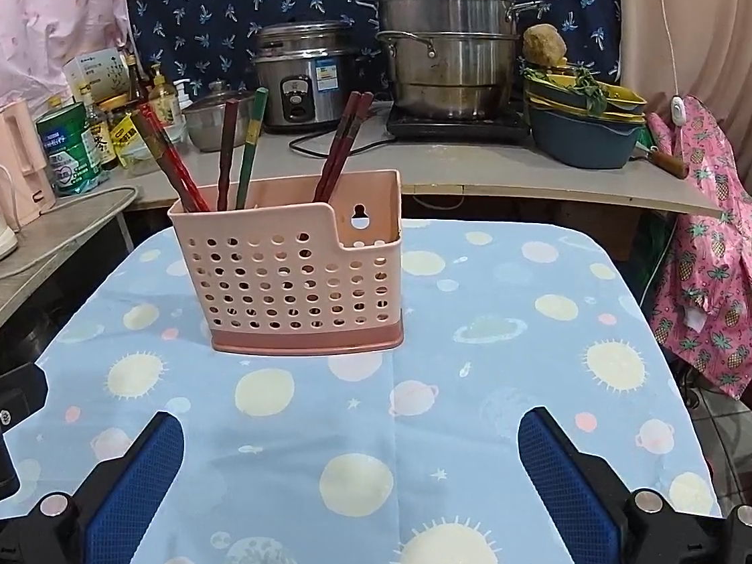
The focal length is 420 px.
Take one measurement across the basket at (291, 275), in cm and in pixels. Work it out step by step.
Real size ≈ 15.9 cm
Edge pixels: (282, 177), (295, 355)
Apparent size = √((295 - 282)² + (355 - 177)²) = 178 px
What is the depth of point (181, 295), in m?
0.462
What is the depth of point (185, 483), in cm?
27.0
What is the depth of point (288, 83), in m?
0.801
